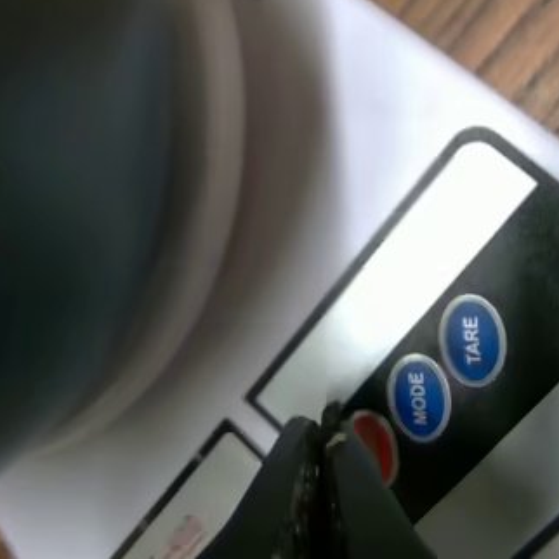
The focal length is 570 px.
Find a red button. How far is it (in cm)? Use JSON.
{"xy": [374, 426], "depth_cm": 10.3}
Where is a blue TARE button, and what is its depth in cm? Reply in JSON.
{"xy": [471, 330], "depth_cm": 9.6}
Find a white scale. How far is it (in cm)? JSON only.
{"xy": [405, 176], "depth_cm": 9.9}
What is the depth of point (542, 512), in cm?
9.5
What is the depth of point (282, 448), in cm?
8.0
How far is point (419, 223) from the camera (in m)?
0.099
